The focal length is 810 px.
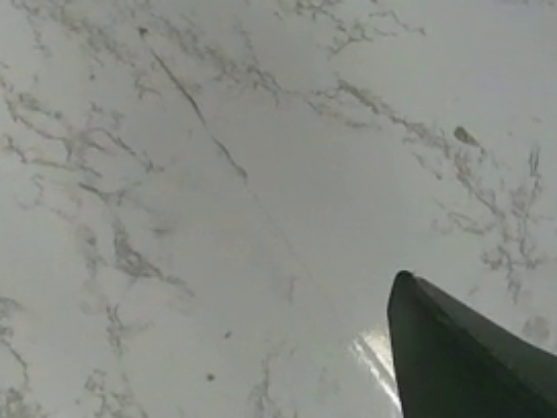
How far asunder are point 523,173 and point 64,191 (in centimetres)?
24.3

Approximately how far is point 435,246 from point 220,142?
0.410 feet

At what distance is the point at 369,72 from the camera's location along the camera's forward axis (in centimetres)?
44.0

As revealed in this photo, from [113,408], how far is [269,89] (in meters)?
0.184

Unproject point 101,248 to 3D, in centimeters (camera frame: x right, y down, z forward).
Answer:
(-9.1, 2.0, 40.5)

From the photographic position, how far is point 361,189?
43.0 centimetres

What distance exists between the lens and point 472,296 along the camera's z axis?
0.429m

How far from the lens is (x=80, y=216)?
406 millimetres

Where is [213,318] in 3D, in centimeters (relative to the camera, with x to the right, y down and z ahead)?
(-3.3, 5.6, 40.8)

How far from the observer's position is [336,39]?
441 millimetres

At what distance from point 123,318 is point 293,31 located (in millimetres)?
178

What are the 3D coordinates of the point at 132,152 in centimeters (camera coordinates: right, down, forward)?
(-7.7, -2.9, 41.4)

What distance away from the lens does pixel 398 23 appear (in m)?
0.447

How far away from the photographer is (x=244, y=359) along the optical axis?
0.407 meters

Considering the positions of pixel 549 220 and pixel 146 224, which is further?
pixel 549 220

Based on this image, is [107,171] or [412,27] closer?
[107,171]

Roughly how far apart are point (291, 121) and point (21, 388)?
195 millimetres

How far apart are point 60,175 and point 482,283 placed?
226mm

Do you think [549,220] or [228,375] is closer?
[228,375]

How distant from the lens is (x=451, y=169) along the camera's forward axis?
0.439m

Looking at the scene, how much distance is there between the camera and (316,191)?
0.426m
